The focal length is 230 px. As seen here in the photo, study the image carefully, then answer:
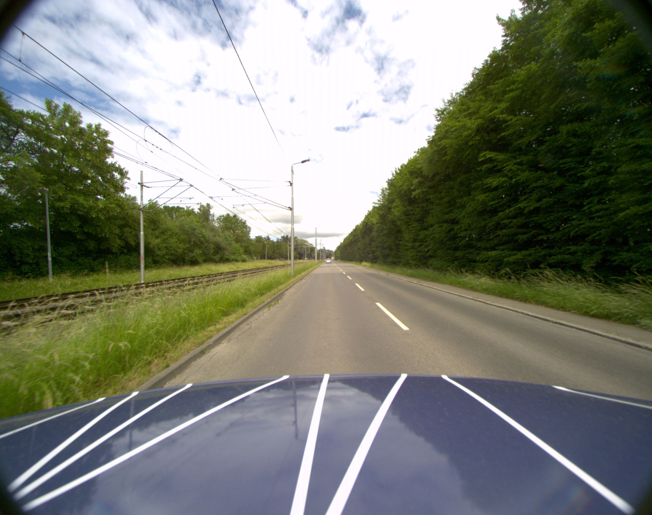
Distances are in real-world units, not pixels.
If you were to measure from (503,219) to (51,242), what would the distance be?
29994mm

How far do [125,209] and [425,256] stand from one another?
89.9ft

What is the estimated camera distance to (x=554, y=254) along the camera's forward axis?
30.5 ft

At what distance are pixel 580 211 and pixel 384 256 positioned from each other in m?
32.1

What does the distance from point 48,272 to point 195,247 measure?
2461 cm

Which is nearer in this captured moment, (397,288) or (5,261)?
(397,288)

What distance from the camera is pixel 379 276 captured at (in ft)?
66.9

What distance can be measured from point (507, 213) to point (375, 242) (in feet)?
118

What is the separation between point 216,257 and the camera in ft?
147

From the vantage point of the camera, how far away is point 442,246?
18.1 m

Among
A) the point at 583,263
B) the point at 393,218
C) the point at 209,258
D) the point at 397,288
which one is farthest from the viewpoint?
the point at 209,258

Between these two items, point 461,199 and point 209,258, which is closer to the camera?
point 461,199

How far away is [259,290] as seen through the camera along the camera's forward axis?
367 inches

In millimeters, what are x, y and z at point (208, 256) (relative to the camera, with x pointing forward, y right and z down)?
(43387, -22554, -601)

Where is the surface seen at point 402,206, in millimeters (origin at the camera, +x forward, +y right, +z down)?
(23781, 7804, -5578)

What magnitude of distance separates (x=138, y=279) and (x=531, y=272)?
84.8ft

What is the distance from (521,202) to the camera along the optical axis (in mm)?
10985

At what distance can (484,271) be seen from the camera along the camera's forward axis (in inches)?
550

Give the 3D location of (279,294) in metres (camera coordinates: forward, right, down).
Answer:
(10.44, -2.19, 1.56)

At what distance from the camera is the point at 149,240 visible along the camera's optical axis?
2511 cm

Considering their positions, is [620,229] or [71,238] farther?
[71,238]

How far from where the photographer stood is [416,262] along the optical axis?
23389mm

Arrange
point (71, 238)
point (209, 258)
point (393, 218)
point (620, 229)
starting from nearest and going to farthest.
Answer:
1. point (620, 229)
2. point (71, 238)
3. point (393, 218)
4. point (209, 258)
